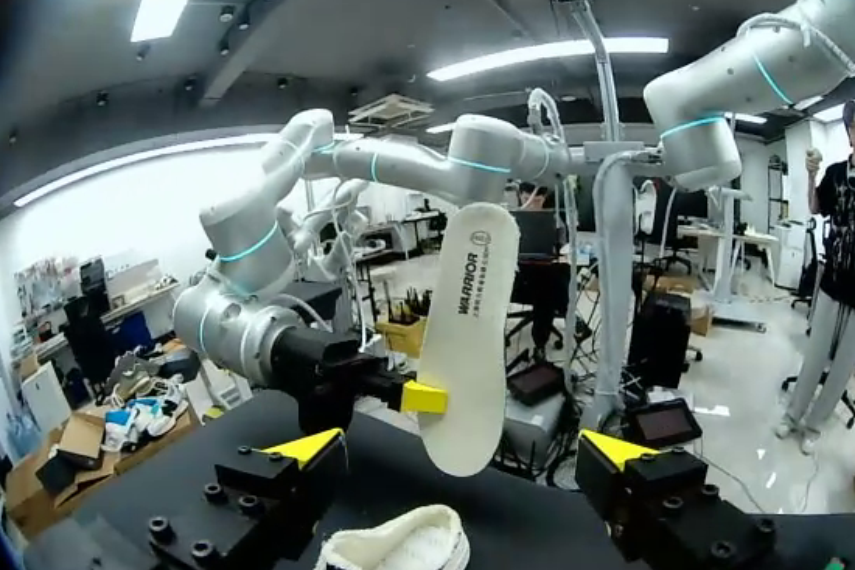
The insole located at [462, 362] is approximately 69 mm in width.
